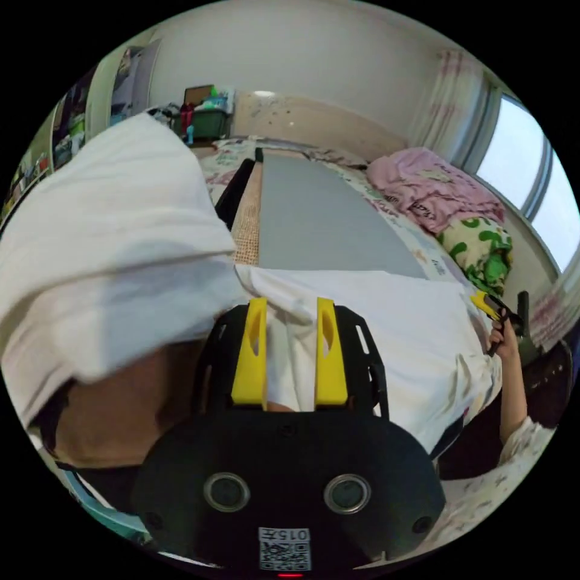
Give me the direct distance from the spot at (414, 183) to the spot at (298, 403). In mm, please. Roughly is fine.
Approx. 1392 mm
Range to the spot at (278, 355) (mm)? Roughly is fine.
Approx. 239 mm
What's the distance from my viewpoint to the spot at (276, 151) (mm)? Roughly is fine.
Approx. 1293 mm
